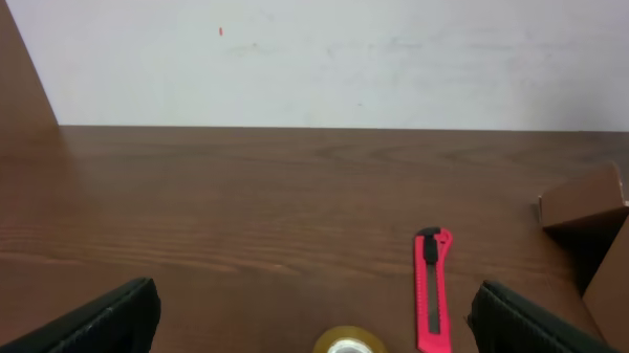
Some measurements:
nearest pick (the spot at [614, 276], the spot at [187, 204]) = The spot at [614, 276]
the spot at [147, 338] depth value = 9.3 cm
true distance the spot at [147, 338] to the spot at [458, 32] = 54.8 cm
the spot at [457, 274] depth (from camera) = 31.8 cm
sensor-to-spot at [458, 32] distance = 50.2 cm
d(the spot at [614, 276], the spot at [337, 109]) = 42.1 cm
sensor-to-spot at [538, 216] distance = 38.8 cm
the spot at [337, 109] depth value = 57.9 cm
